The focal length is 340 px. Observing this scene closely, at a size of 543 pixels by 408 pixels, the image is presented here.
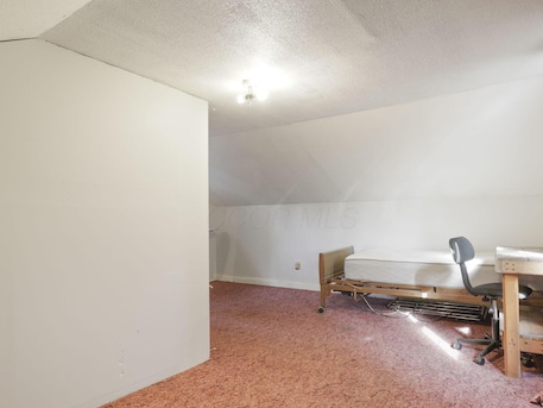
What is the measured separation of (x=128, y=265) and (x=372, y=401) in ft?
5.64

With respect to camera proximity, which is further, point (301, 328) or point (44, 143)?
point (301, 328)

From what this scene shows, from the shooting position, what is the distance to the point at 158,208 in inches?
94.8

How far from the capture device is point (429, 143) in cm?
360

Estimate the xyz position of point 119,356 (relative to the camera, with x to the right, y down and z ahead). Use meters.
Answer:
(-0.95, 0.95, 2.13)

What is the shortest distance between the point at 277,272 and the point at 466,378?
11.5 feet

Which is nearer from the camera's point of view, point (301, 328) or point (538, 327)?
point (538, 327)

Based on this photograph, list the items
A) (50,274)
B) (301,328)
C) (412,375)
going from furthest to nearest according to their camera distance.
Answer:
(301,328) > (412,375) > (50,274)

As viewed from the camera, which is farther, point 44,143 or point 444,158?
point 444,158

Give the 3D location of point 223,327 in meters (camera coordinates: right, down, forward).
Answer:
(-0.49, 1.28, 3.50)

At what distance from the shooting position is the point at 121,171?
2218mm

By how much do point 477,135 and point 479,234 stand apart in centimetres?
133

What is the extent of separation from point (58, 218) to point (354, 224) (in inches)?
149

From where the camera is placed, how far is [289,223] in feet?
17.8

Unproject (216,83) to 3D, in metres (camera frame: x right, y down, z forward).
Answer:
(-0.39, -0.86, 2.50)

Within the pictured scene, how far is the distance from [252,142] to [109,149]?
7.45 ft

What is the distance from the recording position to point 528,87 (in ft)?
9.36

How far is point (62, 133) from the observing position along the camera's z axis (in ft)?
6.46

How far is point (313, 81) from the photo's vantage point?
8.30 ft

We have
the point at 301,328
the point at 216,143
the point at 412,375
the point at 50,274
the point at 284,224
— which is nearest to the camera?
the point at 50,274

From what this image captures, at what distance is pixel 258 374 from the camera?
239cm

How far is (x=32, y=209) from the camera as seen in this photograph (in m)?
1.83

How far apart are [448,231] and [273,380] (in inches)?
120
